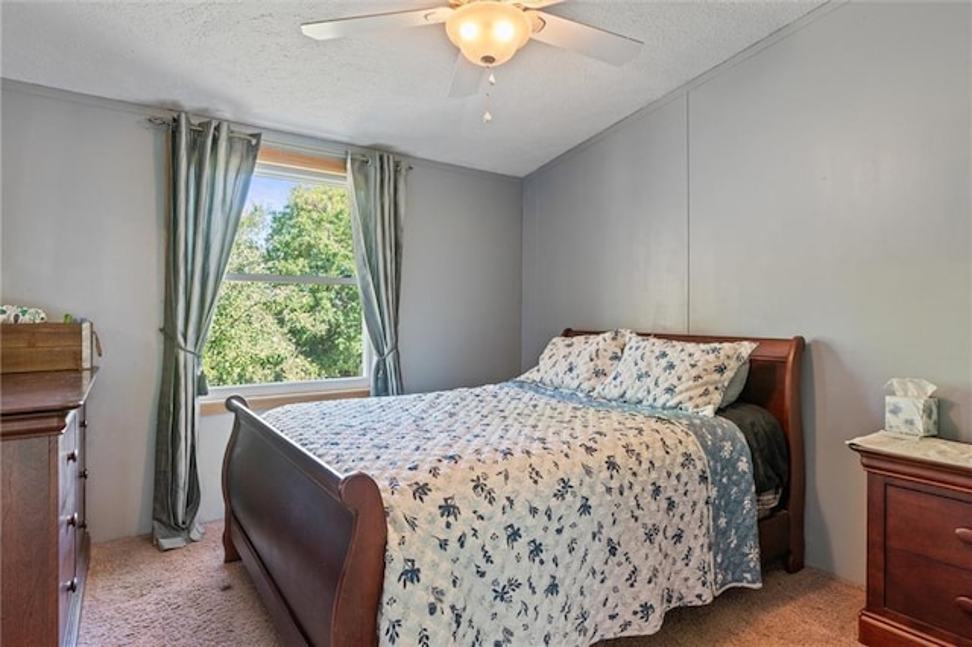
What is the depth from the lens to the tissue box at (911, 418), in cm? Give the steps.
Edges: (884, 415), (938, 415)
Real size across the line of sight: about 20.3 cm
Size in pixels = 938 - 884 = 54 px
Focal length: about 510 px
Depth = focal length * real size / size in pixels = 510 * 20.3 / 54 = 191.7 cm
